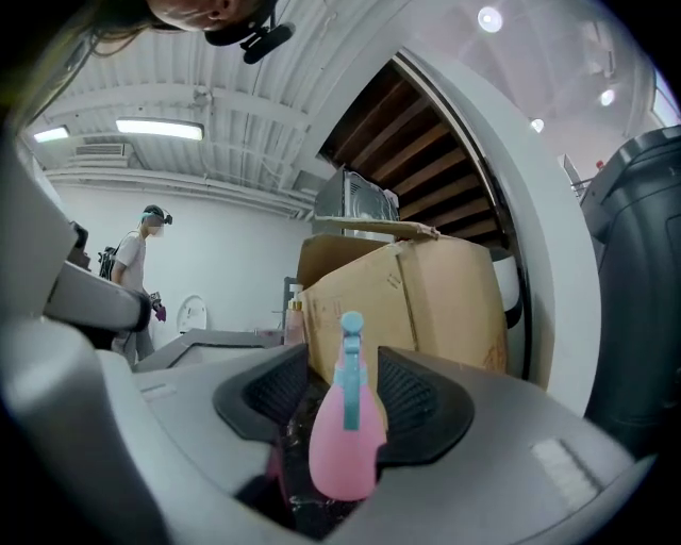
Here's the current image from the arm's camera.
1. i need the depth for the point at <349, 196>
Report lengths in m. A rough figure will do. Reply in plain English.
The depth of the point at <349, 196> is 0.98 m.
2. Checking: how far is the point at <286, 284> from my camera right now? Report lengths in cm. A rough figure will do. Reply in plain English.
Seen from the camera, the point at <286, 284> lies at a depth of 240 cm.
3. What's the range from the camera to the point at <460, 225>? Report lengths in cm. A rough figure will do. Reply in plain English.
Relative to the camera, the point at <460, 225> sits at a depth of 160 cm.
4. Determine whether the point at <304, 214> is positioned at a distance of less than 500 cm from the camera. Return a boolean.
True
